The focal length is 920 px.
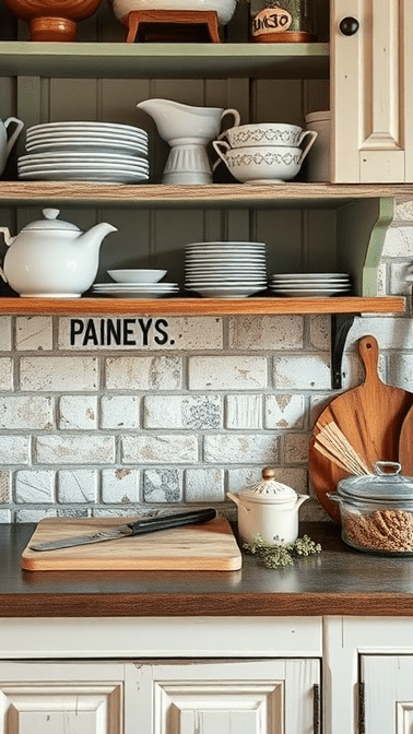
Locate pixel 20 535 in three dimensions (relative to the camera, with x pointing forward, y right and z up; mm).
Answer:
(2143, -428, -386)

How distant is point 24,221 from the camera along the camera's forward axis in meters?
2.21

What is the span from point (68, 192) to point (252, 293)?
470mm

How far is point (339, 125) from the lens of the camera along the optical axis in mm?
1932

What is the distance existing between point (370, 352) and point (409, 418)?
0.18m

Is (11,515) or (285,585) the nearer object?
(285,585)

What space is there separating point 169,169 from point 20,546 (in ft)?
2.94

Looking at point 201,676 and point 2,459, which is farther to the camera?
point 2,459

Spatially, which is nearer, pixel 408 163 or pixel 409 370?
pixel 408 163

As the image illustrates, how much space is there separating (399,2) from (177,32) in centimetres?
51

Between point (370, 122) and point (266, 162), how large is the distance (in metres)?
0.24

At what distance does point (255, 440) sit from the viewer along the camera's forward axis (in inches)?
89.9

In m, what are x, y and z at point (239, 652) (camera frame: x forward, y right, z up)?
(1.73, 0.06, -0.52)

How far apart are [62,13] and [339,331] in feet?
3.19

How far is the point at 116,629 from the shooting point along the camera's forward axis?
172 cm

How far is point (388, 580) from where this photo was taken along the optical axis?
5.97ft

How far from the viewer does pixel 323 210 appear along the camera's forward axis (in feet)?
7.43

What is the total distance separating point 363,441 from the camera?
227 centimetres

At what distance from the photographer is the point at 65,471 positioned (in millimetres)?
2256

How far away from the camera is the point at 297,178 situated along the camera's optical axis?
2.16 m

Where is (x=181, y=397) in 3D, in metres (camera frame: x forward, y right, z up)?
(2.26, -0.06, -0.07)
